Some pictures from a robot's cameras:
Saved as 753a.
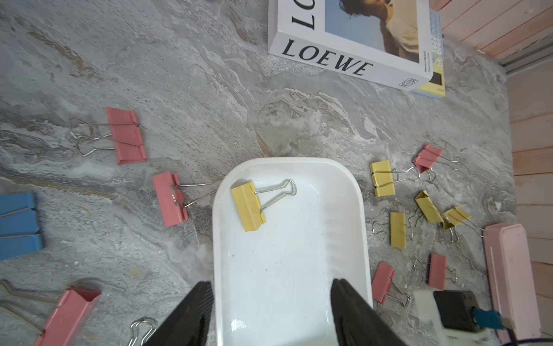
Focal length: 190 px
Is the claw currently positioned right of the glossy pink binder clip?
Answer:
Yes.
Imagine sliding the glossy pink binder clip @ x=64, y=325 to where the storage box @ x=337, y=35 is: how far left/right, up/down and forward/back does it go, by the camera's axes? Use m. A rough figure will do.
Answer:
0.27 right, 0.29 up, 0.09 forward
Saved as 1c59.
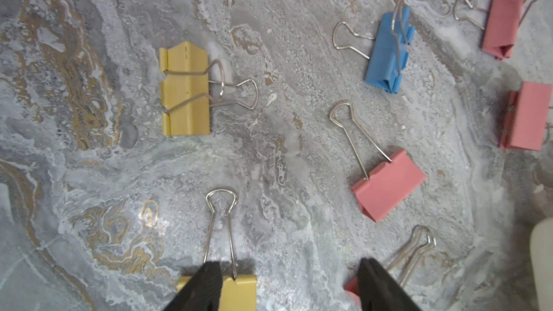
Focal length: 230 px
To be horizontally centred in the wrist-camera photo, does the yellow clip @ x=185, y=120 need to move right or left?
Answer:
right
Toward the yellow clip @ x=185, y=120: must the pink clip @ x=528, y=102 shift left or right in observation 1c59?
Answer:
left
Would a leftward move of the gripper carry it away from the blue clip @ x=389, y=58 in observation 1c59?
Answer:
Yes.
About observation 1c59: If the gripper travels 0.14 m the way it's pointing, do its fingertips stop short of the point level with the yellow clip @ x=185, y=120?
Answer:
No.
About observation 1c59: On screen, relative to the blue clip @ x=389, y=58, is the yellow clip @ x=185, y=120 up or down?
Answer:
down
